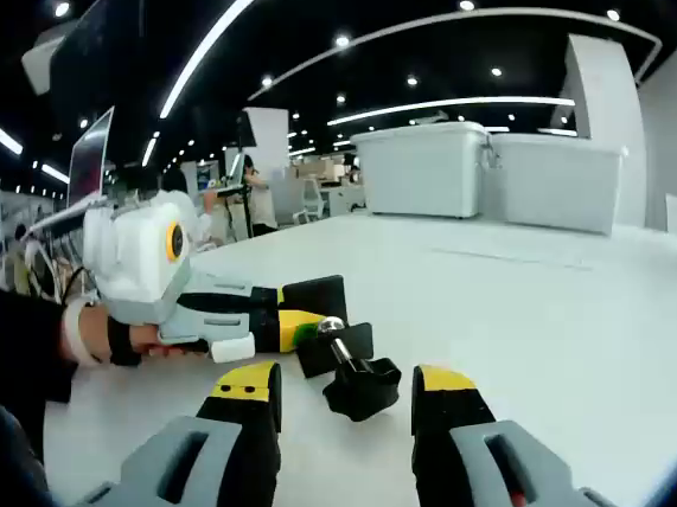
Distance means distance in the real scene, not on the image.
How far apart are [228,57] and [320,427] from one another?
151.41 inches

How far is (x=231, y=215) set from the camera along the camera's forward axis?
1.76 meters

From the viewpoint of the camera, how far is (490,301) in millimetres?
220

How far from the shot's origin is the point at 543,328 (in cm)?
15.5

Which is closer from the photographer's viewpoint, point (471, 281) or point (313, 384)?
point (313, 384)

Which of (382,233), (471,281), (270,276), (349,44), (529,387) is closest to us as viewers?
(529,387)

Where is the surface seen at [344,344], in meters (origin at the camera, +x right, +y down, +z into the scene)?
(0.003, 0.057, 0.149)

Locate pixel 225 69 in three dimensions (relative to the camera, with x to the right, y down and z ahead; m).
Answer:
(-1.672, -2.640, 2.618)

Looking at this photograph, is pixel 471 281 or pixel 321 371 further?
pixel 471 281

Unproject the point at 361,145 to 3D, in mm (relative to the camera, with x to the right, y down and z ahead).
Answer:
(71, -350, 753)

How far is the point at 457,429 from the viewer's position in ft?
0.18

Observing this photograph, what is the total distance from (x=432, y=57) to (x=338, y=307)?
13.479 feet

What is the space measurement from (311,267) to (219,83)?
4.12 metres

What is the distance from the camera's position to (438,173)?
0.63m

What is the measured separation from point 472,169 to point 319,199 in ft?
8.43

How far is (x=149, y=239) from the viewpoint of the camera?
11.5cm

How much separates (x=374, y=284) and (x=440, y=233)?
29.7 cm

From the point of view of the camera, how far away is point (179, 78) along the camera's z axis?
85.37 inches

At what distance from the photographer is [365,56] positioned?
286.0 centimetres

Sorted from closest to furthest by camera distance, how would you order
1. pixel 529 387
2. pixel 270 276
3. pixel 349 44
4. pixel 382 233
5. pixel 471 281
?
pixel 529 387, pixel 471 281, pixel 270 276, pixel 382 233, pixel 349 44

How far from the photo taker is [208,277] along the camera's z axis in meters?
0.20

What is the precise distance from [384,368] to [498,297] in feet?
0.62

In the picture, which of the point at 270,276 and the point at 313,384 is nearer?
the point at 313,384
